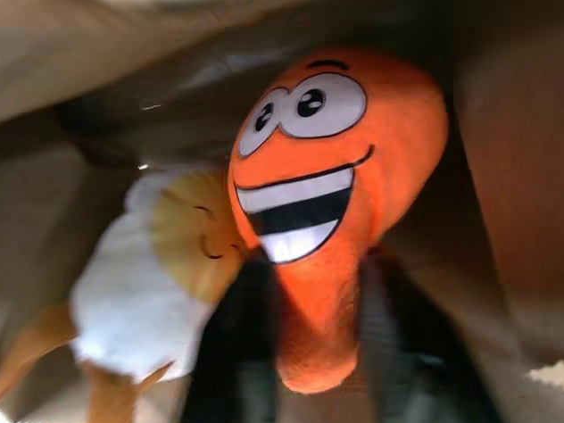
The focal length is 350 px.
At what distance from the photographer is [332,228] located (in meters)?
0.080

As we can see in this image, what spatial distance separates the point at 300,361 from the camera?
0.285ft

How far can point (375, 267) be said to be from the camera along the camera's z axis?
0.262ft

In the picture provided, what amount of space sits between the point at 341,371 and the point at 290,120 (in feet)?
0.212

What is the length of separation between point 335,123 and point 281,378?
65 millimetres

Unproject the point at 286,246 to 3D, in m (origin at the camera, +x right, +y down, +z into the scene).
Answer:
(0.001, 0.008, 0.081)

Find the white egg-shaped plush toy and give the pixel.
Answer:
(147,284)

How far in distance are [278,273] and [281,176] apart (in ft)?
0.083

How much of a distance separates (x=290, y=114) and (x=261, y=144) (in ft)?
0.037

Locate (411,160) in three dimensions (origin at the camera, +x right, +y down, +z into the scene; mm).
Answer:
(33, -13, 89)

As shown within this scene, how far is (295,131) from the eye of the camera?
9.2 centimetres

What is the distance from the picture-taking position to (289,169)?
0.300 feet

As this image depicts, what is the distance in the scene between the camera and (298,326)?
86 millimetres

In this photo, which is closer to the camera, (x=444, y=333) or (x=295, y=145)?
(x=444, y=333)

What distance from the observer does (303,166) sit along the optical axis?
90 mm

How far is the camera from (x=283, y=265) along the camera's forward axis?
0.270 ft
